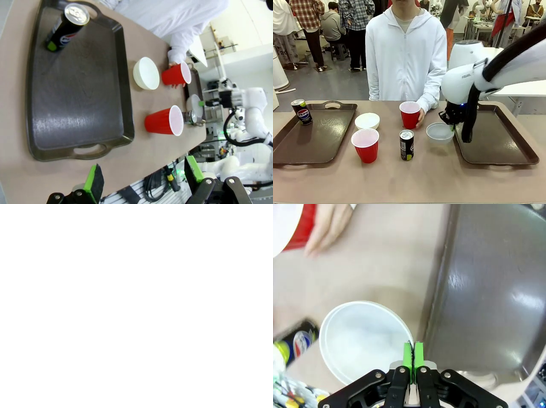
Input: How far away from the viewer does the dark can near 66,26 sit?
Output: Approx. 22.8 centimetres
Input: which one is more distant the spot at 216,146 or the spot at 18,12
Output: The spot at 216,146
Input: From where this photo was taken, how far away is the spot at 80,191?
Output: Approx. 9.5 centimetres
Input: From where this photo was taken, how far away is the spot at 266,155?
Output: Approx. 309.4 centimetres
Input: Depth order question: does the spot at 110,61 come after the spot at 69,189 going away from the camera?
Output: Yes
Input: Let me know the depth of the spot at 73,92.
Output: Approx. 32.9 centimetres
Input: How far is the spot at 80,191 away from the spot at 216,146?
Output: Approx. 243.0 centimetres
